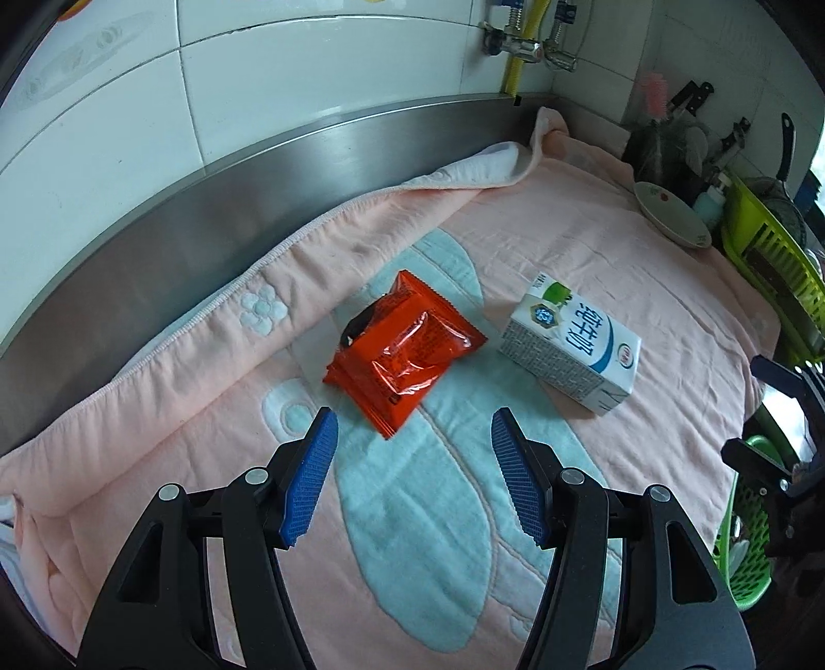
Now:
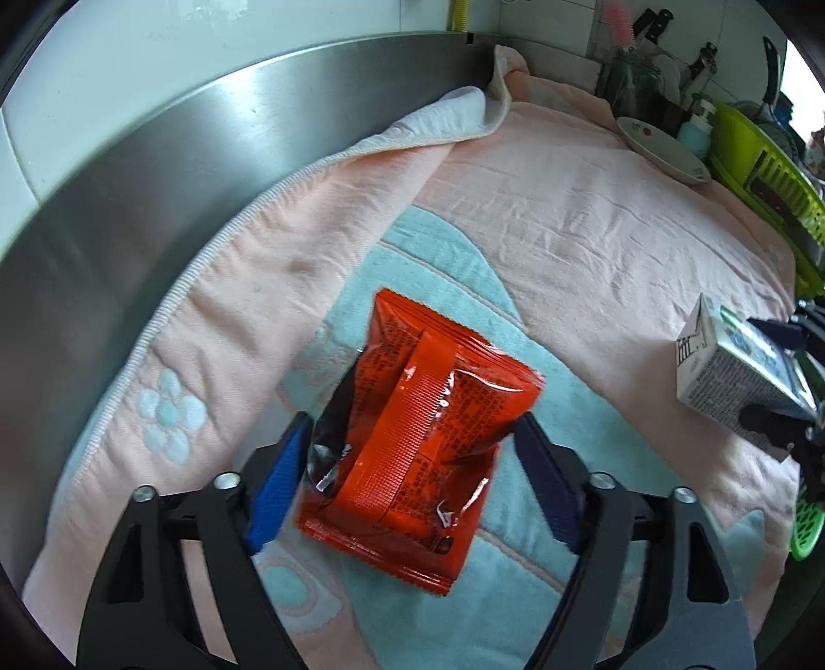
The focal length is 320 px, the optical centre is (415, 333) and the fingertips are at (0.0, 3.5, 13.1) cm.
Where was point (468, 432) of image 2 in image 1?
[427, 346]
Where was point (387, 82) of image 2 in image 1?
[440, 136]
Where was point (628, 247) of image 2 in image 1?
[588, 282]
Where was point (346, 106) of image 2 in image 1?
[407, 152]
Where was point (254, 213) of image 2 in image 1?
[339, 212]
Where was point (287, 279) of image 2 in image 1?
[351, 254]
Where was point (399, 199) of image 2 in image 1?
[430, 222]
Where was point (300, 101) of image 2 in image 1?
[377, 146]
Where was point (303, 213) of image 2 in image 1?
[367, 218]
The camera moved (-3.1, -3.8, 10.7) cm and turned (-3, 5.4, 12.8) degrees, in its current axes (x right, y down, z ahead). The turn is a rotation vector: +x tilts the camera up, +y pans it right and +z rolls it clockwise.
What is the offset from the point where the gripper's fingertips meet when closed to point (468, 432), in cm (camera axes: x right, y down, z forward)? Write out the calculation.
Same point in image 1: (427, 346)
Lens distortion: small
Corrected for the turn = (427, 346) rotated by (3, -5.4, -12.8) degrees = (398, 330)
Shift in y = 330 - 432 = -102 px
Pixels from centre = 330 - 333 = -3 px
Depth = (focal length * move down - pixels from centre * move ahead) / shift = (320 * (-3.8) - (-3) * 10.7) / (-102) = (-1216 - (-32.1)) / (-102) = -1183.9 / (-102) = 11.6 cm
Right of the camera ~ 2.1 cm
Down from the camera ~ 3.8 cm
From the fingertips = (right, down, depth) - fingertips = (2.1, 3.8, 11.6) - (0.0, 3.5, 13.1) = (2.1, 0.3, -1.5) cm
Is that point where the fingertips would close? maybe
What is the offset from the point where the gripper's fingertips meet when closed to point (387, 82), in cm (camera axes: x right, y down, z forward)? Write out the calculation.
Same point in image 1: (440, 136)
Lens distortion: too large to triangulate
Depth ~ 20.5 cm
Right of the camera ~ -2.3 cm
Down from the camera ~ -21.0 cm
From the fingertips = (right, down, depth) - fingertips = (-2.3, -21.0, 20.5) - (0.0, 3.5, 13.1) = (-2.3, -24.5, 7.4) cm
Is that point where the fingertips would close? no
